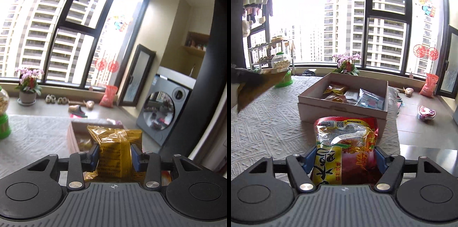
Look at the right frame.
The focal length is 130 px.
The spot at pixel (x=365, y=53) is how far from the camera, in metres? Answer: ~1.961 metres
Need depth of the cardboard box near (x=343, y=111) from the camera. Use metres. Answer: ~0.262 metres
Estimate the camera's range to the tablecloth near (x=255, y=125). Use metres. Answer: ~0.289 metres
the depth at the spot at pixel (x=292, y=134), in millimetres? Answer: ~272 millimetres
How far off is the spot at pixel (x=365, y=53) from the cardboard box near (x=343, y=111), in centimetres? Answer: ~198.9 centimetres
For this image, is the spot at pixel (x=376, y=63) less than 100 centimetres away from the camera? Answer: no
